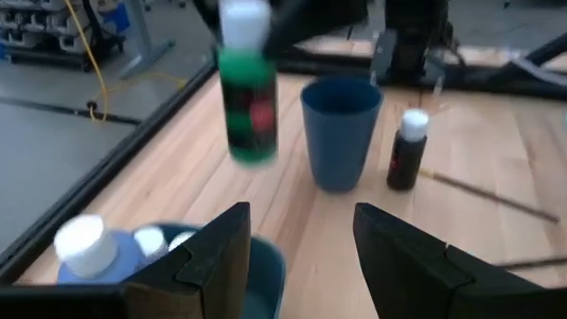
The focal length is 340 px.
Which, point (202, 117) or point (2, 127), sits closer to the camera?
point (202, 117)

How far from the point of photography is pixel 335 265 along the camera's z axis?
34.8cm

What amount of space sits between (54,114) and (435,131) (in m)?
2.460

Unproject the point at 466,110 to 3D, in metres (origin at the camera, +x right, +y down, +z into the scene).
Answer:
(0.287, -0.076, 0.544)

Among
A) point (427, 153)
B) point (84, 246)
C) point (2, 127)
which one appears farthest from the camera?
point (2, 127)

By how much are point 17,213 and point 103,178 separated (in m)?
1.530

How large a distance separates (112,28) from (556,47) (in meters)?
3.156

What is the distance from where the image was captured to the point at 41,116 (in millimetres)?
2219

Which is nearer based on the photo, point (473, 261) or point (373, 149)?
point (473, 261)

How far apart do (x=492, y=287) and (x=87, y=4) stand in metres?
3.150

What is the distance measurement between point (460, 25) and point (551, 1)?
3.505ft

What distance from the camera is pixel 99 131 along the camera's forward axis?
2.045 metres

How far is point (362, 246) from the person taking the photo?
97mm

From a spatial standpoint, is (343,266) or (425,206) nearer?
(343,266)

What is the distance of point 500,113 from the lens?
0.531 m

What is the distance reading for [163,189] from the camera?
44.6cm

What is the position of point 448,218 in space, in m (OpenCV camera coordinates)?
(0.184, 0.066, 0.386)

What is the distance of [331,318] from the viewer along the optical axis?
30.8 cm

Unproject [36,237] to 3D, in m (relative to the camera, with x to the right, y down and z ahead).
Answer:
(-0.277, 0.088, 0.372)

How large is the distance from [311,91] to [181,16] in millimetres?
3565

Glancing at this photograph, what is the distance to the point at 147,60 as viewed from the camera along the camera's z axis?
2723 mm

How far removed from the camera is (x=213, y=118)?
1.856ft

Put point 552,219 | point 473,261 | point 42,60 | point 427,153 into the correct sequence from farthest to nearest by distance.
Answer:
point 42,60 → point 427,153 → point 552,219 → point 473,261
